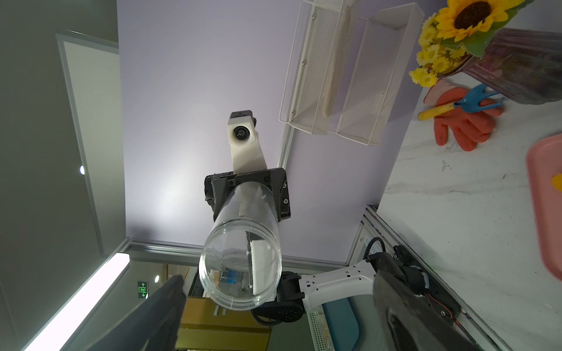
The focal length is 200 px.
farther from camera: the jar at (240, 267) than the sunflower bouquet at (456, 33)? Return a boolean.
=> False
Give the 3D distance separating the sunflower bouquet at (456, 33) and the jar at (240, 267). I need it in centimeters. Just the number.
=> 38.6
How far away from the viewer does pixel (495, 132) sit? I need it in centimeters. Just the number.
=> 41.9
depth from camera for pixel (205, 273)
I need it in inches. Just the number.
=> 5.7
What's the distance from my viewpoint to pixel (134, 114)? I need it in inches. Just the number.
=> 25.0
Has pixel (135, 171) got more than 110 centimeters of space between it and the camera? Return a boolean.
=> False
